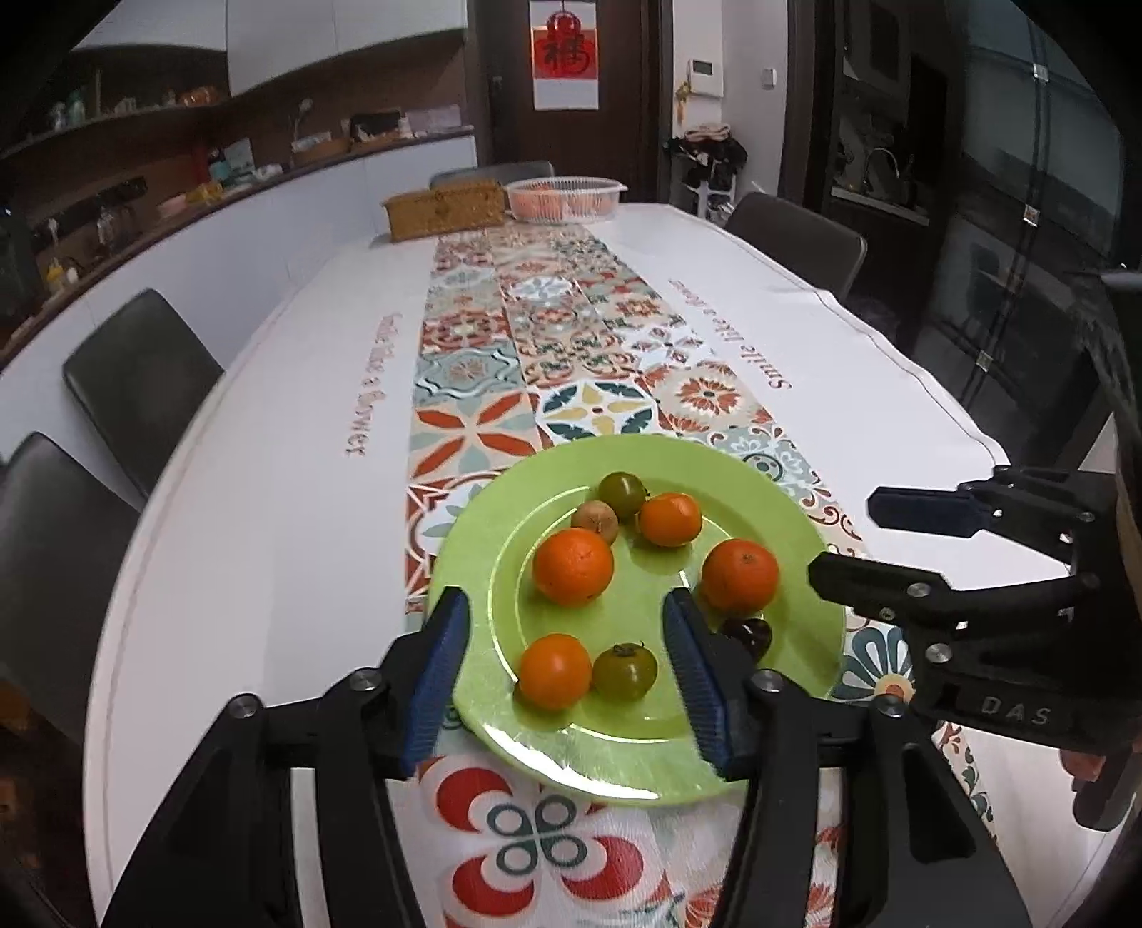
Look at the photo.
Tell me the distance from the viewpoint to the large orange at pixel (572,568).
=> It's about 20.0 centimeters away.
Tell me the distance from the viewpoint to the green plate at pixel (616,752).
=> It's about 16.1 centimeters away.
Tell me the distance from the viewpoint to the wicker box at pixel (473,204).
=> It's about 76.5 centimeters away.
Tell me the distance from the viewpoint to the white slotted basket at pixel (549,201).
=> It's about 76.4 centimeters away.
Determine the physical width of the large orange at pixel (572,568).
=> Roughly 3.8 centimeters.
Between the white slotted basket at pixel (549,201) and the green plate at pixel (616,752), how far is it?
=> My estimate is 92.1 centimeters.
